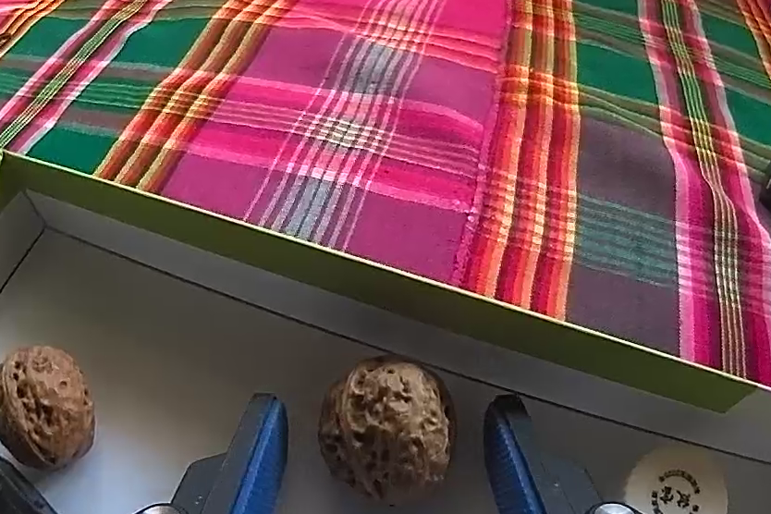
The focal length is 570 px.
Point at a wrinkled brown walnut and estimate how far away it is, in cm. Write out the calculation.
Position in the image: (386, 429)
Opposite edges: (369, 496), (403, 361)
Size in pixels = sqrt((403 - 369)**2 + (496 - 361)**2) = 139 px
Actual size ~ 2.8 cm
Depth = focal length * actual size / size in pixels = 570 * 2.8 / 139 = 11.5 cm
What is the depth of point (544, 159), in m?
0.187
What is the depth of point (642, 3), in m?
0.263
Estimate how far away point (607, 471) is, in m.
0.125
